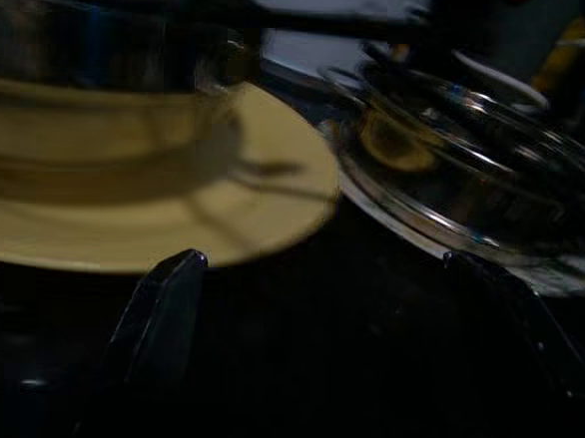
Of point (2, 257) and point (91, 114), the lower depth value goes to point (2, 257).
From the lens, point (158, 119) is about 6.4 in away.
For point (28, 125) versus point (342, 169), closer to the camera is point (28, 125).
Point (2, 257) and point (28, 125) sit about 1.9 in from each other.
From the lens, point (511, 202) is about 8.6 in away.
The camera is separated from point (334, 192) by 8.4 in.
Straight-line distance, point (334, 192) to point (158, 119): 3.7 in.
